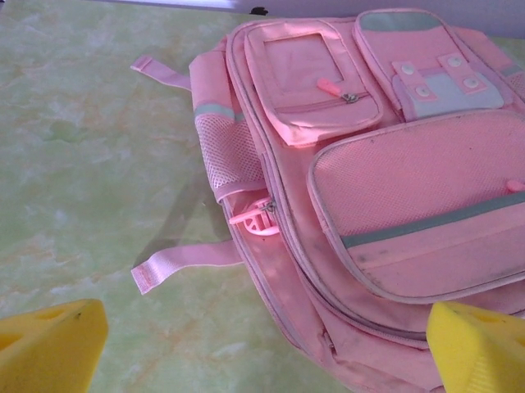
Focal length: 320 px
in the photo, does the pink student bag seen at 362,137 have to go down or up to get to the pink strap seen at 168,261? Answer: down
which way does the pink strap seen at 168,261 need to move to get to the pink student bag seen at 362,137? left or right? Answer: right
